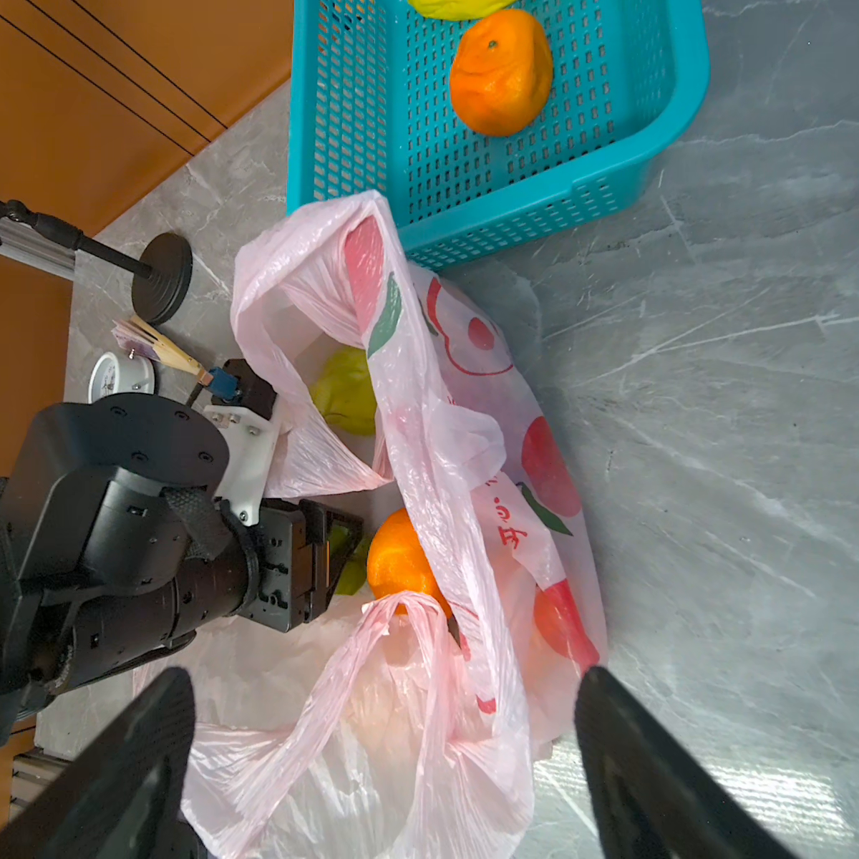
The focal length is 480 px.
Q: If you kept only the pixel columns with index above width / 2, would the part of the teal basket at pixel (592, 123) still be visible?
A: yes
Q: Would a person facing the camera need to reach to their right to get the teal basket at pixel (592, 123)?
A: no
